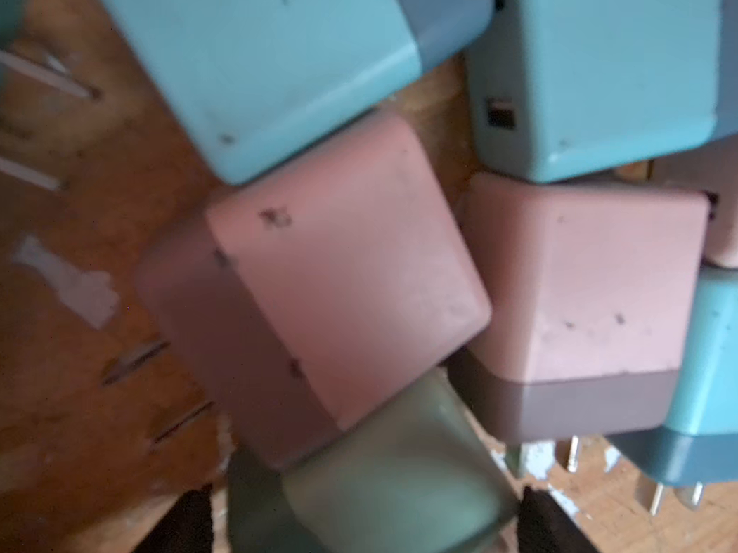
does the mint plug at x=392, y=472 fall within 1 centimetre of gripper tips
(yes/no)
no
